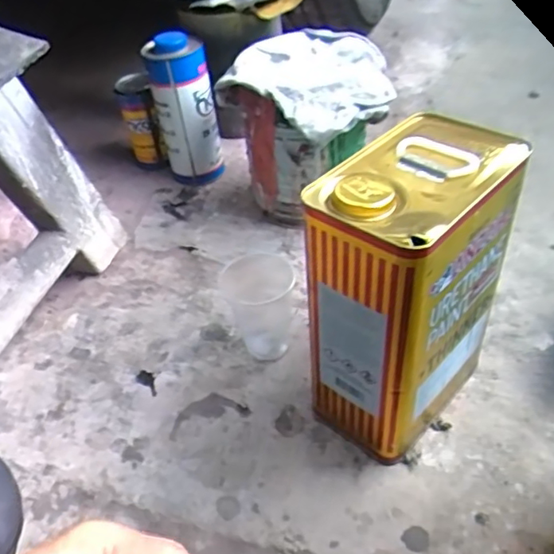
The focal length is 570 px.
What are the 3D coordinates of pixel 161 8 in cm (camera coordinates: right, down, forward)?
(-18.9, -43.9, 93.7)

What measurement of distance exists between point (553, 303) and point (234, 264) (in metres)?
0.378

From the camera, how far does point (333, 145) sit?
2.184 ft

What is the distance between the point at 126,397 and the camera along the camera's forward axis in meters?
0.604

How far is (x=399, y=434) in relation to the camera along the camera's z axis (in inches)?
19.45

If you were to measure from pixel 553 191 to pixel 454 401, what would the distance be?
1.303ft

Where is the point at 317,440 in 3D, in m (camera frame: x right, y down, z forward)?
(0.039, 0.155, 0.542)

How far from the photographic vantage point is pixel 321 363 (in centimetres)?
49.3

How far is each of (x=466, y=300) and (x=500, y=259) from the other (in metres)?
0.053

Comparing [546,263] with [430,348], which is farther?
[546,263]

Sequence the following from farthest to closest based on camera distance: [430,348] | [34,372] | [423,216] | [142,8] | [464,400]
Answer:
1. [142,8]
2. [34,372]
3. [464,400]
4. [430,348]
5. [423,216]

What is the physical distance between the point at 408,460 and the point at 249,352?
0.669ft

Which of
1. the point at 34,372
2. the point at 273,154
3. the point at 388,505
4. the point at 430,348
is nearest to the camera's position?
the point at 430,348

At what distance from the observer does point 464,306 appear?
1.493ft

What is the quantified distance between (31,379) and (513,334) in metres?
0.528

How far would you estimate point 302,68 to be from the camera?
2.422ft

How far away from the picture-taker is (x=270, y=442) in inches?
21.50

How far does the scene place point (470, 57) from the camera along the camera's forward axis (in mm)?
1162

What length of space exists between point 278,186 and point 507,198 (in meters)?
0.374

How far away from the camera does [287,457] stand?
53.2 cm

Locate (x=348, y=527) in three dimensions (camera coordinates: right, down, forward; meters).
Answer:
(0.060, 0.209, 0.477)

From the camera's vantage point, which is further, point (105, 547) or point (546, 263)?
point (546, 263)
